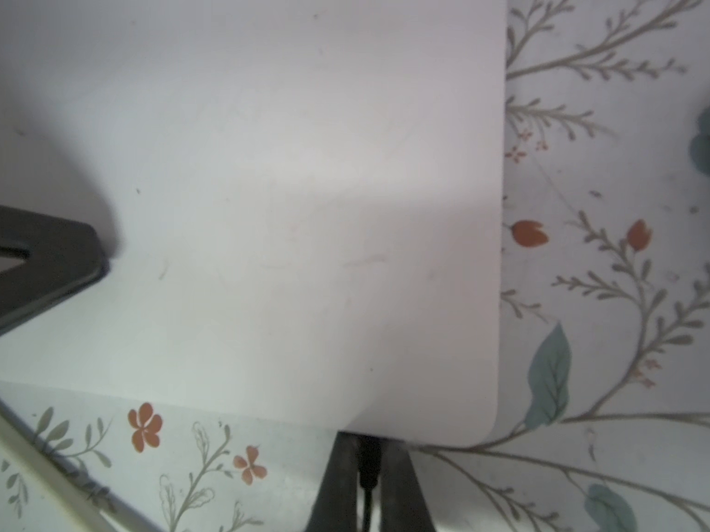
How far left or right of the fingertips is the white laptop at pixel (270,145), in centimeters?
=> 3.0 cm left
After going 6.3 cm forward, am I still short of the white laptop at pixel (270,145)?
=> Nope
